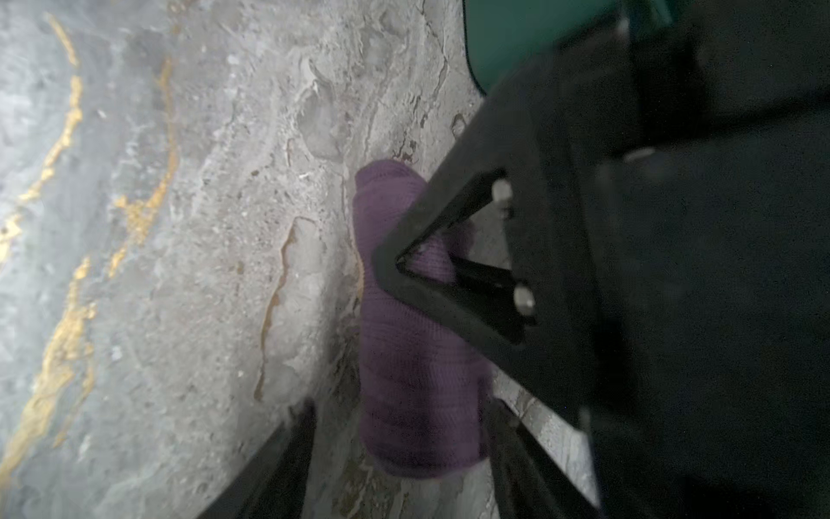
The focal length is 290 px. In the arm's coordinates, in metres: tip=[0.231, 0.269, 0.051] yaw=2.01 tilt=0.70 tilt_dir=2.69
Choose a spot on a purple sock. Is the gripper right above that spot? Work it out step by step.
Purple sock: at (425, 377)
Spot straight below the gripper: (384, 406)
Error right in the picture ≈ 0.012 m
Error up in the picture ≈ 0.010 m
Picture right, in the arm's axes = (cos(yaw), sin(yaw)) = (cos(2.01), sin(2.01)) = (-0.425, 0.905)
Picture up, in the arm's axes = (-sin(yaw), cos(yaw)) = (-0.905, -0.425)
Move = error right * picture right + error up * picture up = 0.012 * (-0.425, 0.905) + 0.010 * (-0.905, -0.425) = (-0.014, 0.007) m
Target = tip + move = (0.231, 0.269) + (-0.014, 0.007) = (0.217, 0.276) m
Distance to move = sqrt((-0.014)^2 + 0.007^2) = 0.016 m
Lined up (within 0.02 m)? 0.016 < 0.02, so yes
